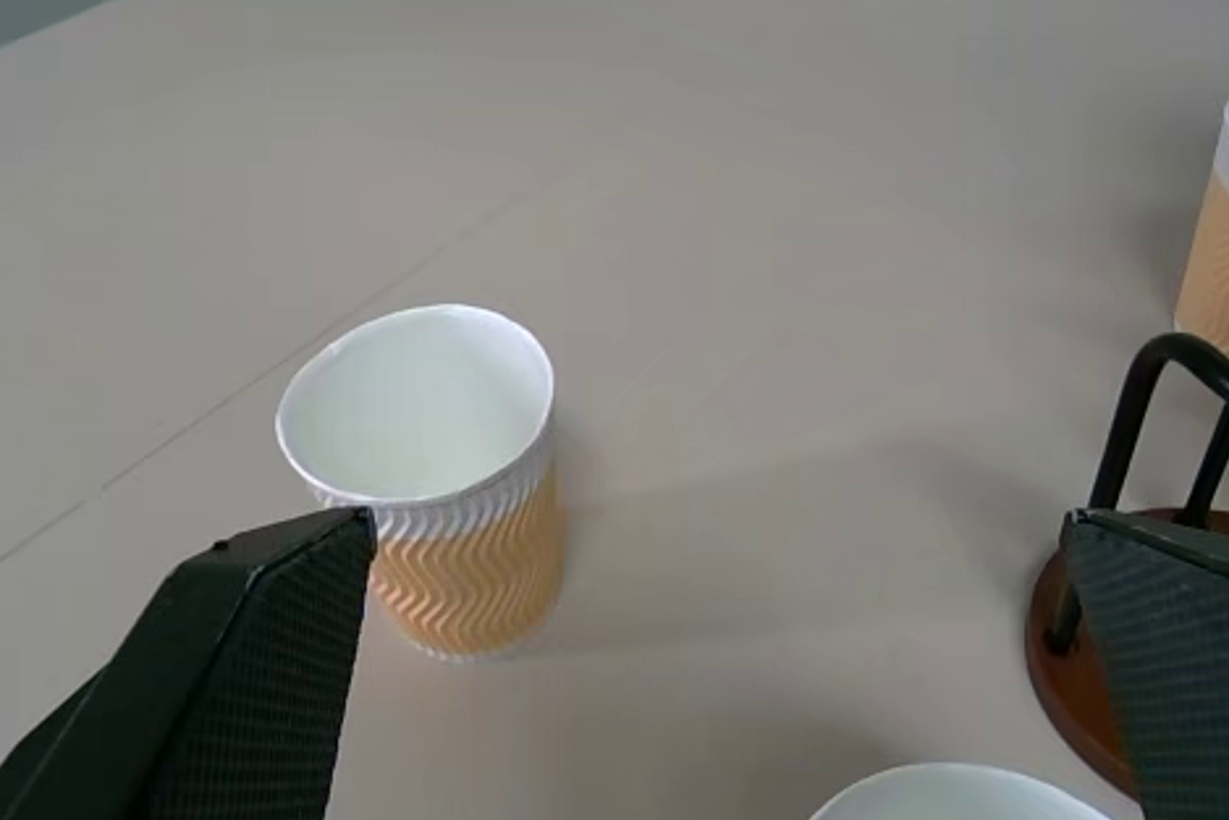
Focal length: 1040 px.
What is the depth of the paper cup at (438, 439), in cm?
30.5
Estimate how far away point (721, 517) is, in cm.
34.4
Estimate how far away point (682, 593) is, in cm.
32.6
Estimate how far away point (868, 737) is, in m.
0.286
